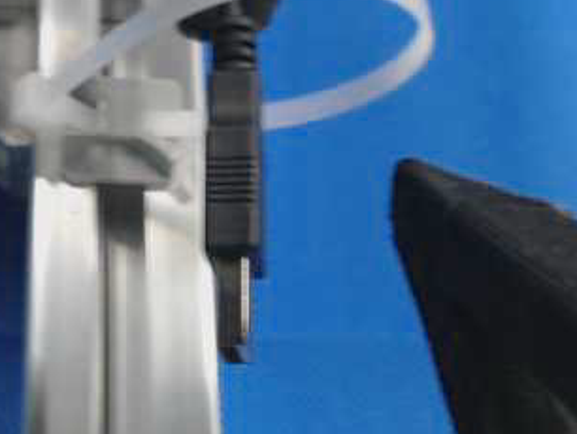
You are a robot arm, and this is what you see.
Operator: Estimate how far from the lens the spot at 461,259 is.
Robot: 13.0cm
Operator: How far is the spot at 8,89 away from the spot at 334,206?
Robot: 6.7cm
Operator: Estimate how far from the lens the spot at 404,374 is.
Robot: 22.1cm
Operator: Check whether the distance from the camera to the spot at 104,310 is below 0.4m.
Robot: yep
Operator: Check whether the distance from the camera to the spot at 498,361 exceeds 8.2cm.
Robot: yep
